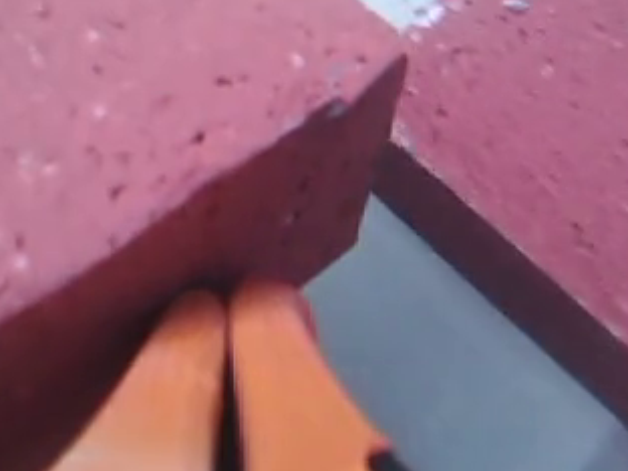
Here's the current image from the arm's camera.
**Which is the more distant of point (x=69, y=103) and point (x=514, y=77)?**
Point (x=514, y=77)

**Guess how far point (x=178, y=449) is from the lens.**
8.3 centimeters

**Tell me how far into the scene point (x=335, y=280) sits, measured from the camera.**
25.7 centimeters

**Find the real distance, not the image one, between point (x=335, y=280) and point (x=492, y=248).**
4.6 centimeters

